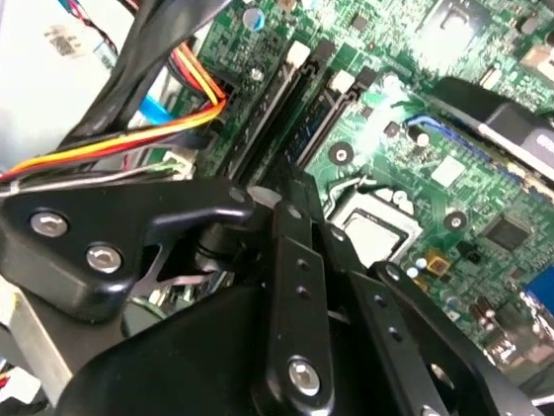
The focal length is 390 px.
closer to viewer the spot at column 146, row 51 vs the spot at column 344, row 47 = The spot at column 146, row 51.
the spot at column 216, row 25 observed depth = 16.2 centimeters.
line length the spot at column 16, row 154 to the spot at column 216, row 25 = 13.2 centimeters.
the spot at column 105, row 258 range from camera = 7.3 centimeters.
